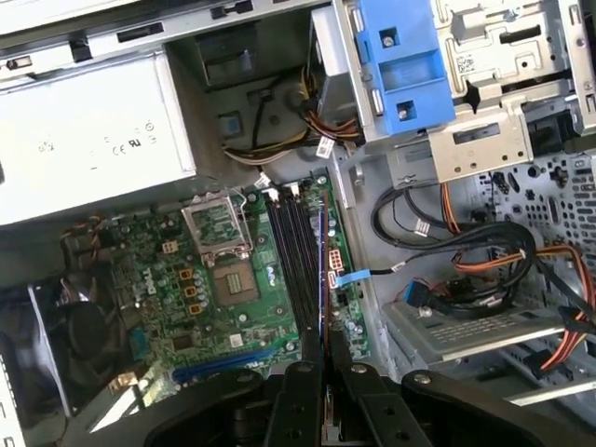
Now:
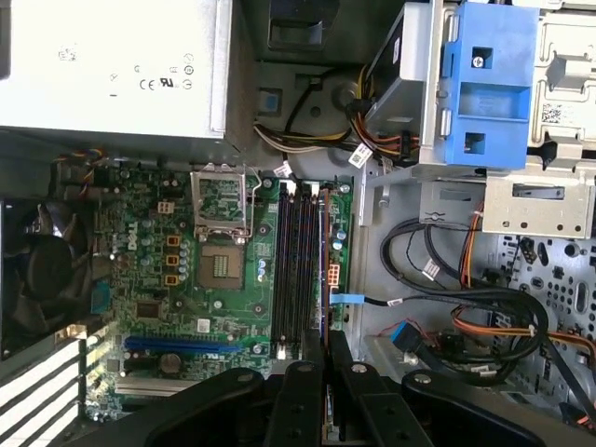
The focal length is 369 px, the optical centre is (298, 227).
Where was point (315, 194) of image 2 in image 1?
[296, 193]
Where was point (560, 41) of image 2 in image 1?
[453, 0]
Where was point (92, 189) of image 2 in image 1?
[101, 251]
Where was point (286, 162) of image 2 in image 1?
[262, 173]
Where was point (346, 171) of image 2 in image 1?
[319, 164]
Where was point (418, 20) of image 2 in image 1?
[327, 22]
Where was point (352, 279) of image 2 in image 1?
[355, 258]
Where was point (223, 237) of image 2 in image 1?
[228, 256]
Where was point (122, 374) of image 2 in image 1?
hidden
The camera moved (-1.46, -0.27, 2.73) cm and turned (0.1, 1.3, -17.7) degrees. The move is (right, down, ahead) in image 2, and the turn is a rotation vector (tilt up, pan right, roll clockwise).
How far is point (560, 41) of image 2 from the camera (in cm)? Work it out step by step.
Match in image 1: (453, 0)
Lens distortion: small
Without the rotation = (453, 0) rotated by (-0.1, -1.3, 17.7) degrees = (504, 59)
Shift in x = 504 - 560 = -56 px
Pixels from centre = 504 - 298 = 206 px
Depth = (focal length × move right - pixels from centre × move ahead) / shift = (369 × (-1.46) - 206 × 2.73) / (-56) = (-538.74 - 562.38) / (-56) = -1101.12 / (-56) = 19.7 cm
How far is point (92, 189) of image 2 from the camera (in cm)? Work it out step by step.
Match in image 1: (101, 251)
Lens distortion: small
Without the rotation = (101, 251) rotated by (-0.1, -1.3, 17.7) degrees = (92, 189)
Shift in x = 92 - 92 = 0 px, too small to triangulate
Depth ≈ 31.1 cm
